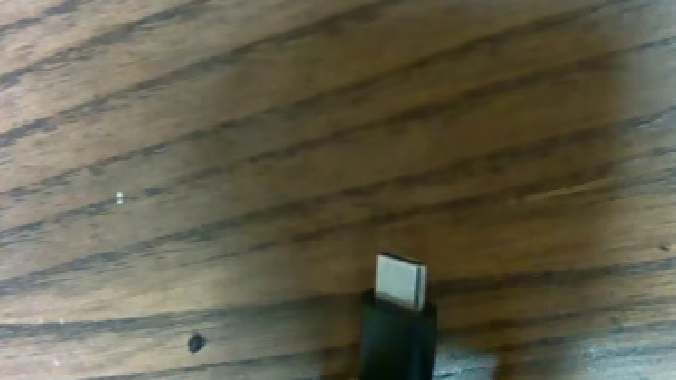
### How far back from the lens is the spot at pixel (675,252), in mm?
80 mm.

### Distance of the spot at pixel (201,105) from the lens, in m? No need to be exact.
0.09 m.

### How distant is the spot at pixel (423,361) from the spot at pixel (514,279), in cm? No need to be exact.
2 cm.

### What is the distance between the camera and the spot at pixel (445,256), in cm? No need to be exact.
9 cm.

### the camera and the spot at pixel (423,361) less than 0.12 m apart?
Yep.

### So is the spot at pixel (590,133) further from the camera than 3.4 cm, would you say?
Yep.

